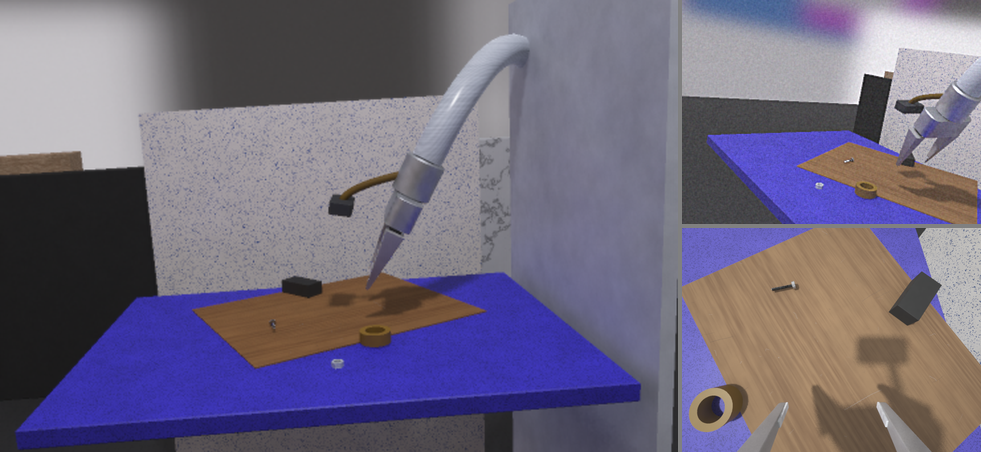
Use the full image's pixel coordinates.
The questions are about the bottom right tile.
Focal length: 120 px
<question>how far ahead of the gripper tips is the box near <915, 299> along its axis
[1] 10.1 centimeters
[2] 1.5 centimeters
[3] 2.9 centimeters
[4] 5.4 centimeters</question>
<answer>1</answer>
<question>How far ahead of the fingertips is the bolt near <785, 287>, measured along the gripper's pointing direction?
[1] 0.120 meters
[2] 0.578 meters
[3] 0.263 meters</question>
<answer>1</answer>
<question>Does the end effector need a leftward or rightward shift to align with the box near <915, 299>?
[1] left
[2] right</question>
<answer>2</answer>
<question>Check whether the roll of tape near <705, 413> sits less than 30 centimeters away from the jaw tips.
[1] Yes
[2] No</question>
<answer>1</answer>
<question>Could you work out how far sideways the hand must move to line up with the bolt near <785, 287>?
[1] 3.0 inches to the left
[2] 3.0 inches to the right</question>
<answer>1</answer>
